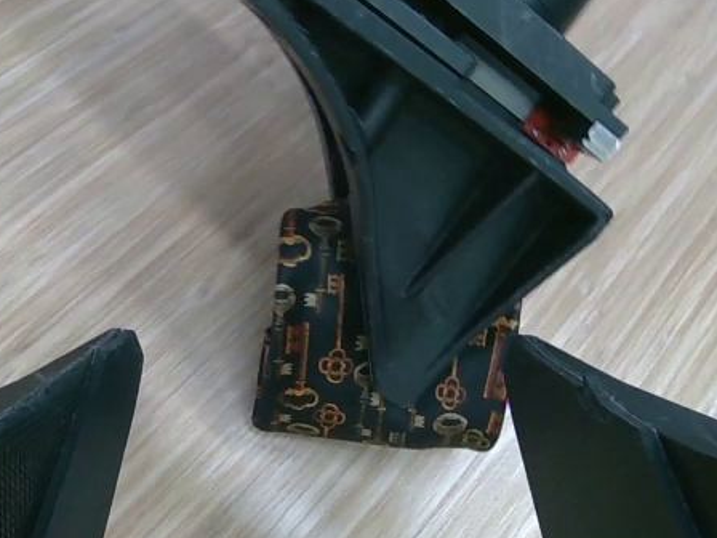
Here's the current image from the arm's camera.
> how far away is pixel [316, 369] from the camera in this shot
Approximately 18.6 cm
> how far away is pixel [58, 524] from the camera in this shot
Approximately 10.3 cm
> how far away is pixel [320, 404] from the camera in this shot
Approximately 19.0 cm
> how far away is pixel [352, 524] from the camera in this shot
Approximately 21.4 cm
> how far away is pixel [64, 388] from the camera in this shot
Approximately 10.7 cm
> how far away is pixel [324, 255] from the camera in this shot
Approximately 18.1 cm
